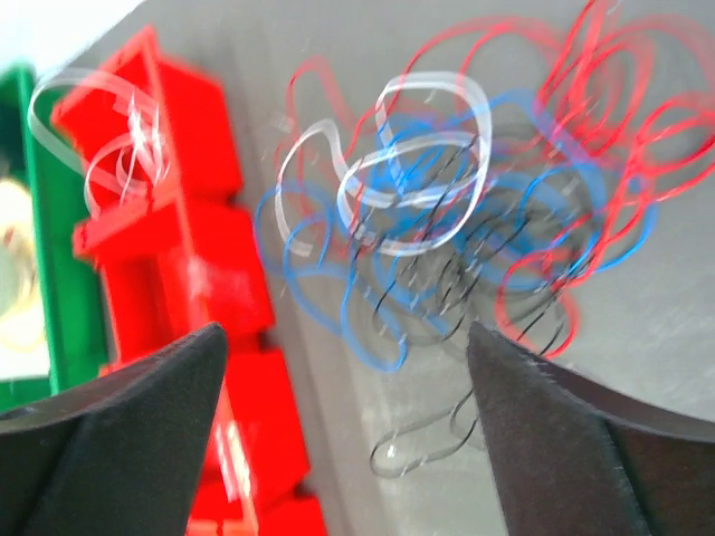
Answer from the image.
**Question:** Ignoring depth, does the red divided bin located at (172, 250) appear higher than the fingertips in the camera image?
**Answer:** Yes.

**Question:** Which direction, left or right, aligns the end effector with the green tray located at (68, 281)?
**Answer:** Left.

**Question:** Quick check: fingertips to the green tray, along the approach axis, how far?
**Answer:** 0.201 m.

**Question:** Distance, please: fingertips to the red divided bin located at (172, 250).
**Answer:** 0.325 m.

